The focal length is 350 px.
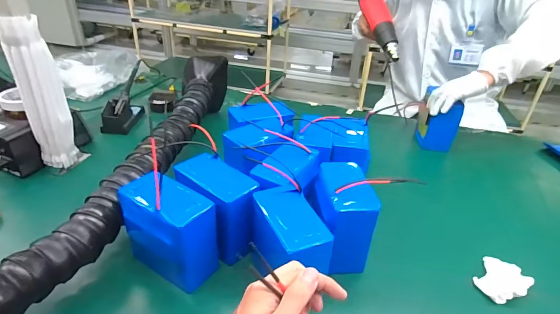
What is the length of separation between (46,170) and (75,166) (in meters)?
0.060

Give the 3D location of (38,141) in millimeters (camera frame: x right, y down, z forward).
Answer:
(-512, -33, 760)

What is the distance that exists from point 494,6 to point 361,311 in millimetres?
981

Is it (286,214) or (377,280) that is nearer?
(286,214)

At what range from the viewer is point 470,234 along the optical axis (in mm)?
691

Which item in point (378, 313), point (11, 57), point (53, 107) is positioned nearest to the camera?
point (378, 313)

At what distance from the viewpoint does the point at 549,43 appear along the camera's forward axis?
33.34 inches

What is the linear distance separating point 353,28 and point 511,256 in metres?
0.957

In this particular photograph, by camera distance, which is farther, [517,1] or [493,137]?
[493,137]

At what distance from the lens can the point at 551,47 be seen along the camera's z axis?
849mm

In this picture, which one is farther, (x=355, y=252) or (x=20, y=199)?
(x=20, y=199)

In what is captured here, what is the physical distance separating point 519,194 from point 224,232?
0.705 m

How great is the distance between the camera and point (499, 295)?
0.564 metres

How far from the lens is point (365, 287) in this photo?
1.979ft

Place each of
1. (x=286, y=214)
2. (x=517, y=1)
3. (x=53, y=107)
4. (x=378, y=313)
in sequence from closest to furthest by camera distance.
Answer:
(x=286, y=214) → (x=378, y=313) → (x=53, y=107) → (x=517, y=1)

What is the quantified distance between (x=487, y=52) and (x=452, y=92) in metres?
0.166

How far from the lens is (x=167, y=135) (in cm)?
74.9

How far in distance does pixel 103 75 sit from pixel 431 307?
1154 mm

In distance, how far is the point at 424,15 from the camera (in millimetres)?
1178

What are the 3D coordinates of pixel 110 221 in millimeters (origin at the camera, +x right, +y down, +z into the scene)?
(-272, 105, 567)

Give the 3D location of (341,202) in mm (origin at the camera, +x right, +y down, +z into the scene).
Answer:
(97, 72, 548)

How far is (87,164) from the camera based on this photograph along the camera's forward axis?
2.883 ft

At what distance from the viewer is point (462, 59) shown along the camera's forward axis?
1144 mm
